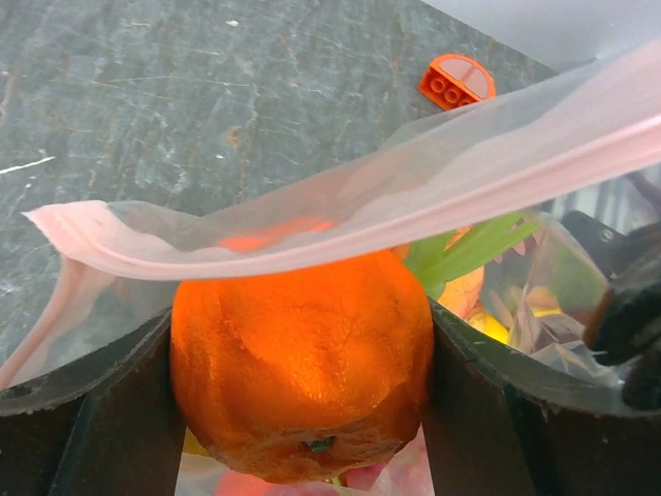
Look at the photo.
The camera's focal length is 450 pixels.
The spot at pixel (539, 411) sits 6.7 centimetres from the camera.
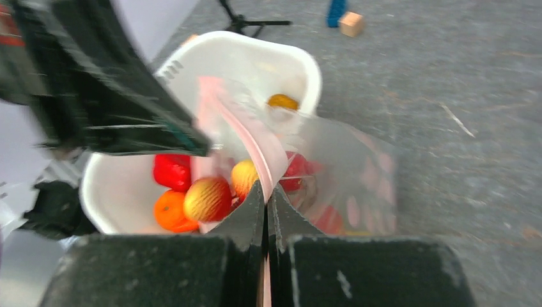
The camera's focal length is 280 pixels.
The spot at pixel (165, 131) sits 19.3 centimetres from the camera.
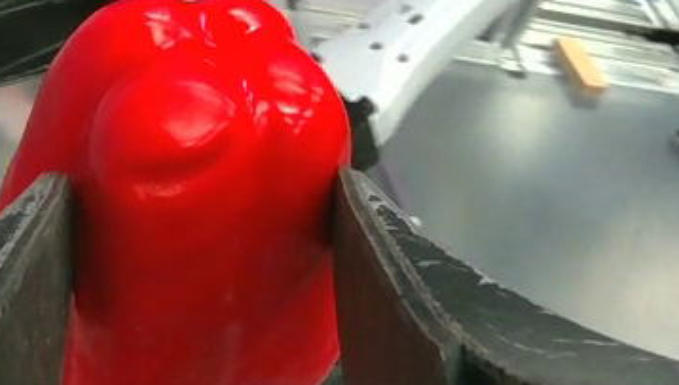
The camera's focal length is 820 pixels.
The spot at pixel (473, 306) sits 9.3 centimetres from the camera.
